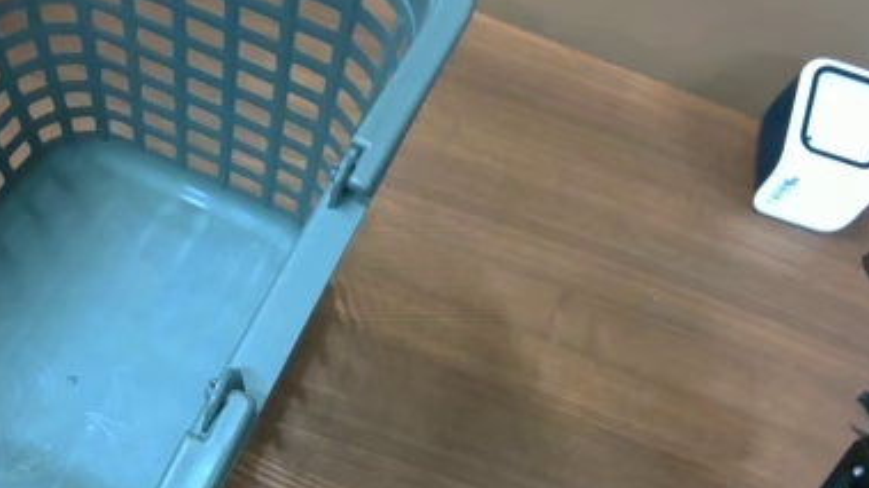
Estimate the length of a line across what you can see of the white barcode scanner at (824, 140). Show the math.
Real span ≈ 14.4 cm
Endpoints: (805, 228), (842, 63)
Span in the image = √((842 − 805)² + (228 − 63)²) = 169 px
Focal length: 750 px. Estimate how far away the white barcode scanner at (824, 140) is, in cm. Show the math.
Depth = focal length × real span ÷ span in the image = 750 × 14.4 ÷ 169 = 63.9 cm
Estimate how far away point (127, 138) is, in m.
0.550
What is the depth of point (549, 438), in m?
0.546
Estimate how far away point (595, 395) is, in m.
0.567
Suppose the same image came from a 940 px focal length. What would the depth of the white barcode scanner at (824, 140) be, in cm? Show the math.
Depth = focal length × real span ÷ span in the image = 940 × 14.4 ÷ 169 = 80.1 cm
